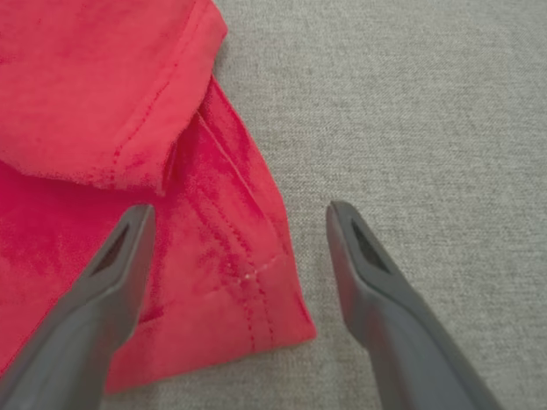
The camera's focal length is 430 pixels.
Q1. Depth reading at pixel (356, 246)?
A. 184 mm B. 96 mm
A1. B

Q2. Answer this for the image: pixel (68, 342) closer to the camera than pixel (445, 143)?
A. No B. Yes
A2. B

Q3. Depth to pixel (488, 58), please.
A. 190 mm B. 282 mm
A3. A

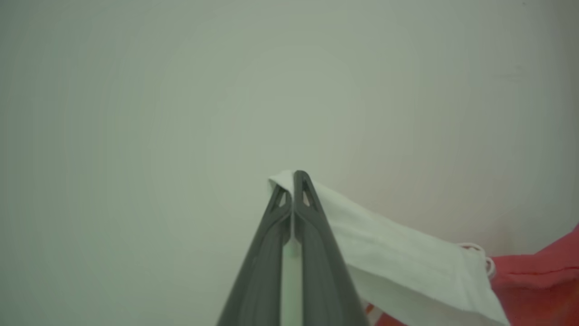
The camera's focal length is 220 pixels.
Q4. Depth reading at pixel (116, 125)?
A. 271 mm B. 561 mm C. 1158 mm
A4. A

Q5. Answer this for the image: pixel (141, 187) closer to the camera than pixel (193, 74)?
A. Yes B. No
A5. A

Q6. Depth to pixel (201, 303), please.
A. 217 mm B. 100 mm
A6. A

